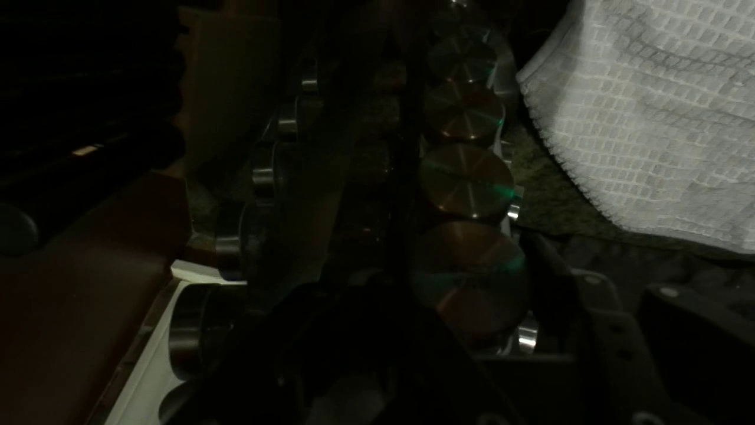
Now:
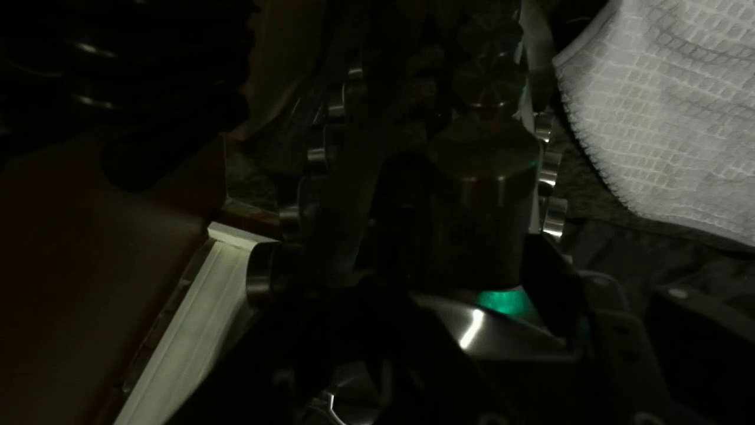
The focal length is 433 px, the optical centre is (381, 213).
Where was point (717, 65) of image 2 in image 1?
[691, 72]
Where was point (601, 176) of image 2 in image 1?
[581, 191]
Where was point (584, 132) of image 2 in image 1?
[558, 147]
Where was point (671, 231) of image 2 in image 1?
[657, 243]
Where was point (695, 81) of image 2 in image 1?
[670, 89]
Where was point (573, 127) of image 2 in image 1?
[546, 143]
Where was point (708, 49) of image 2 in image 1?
[681, 56]
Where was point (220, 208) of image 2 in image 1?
[185, 244]
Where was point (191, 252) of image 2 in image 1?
[154, 295]
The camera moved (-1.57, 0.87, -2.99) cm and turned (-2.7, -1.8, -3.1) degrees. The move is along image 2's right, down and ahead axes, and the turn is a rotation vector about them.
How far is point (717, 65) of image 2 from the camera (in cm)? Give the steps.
Match in image 1: (691, 72)
Lens distortion: small
With the camera's turn undone = (691, 72) rotated by (2.7, 1.8, 3.1) degrees = (725, 64)
Disparity in x = 725 − 717 = 8 px, too small to triangulate
Estimated depth ≈ 39.5 cm
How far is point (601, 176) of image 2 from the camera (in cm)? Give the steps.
Match in image 1: (581, 191)
Lens distortion: small
With the camera's turn undone = (581, 191) rotated by (2.7, 1.8, 3.1) degrees = (600, 181)
Disparity in y = 181 − 176 = 5 px, too small to triangulate
Estimated depth ≈ 49.9 cm
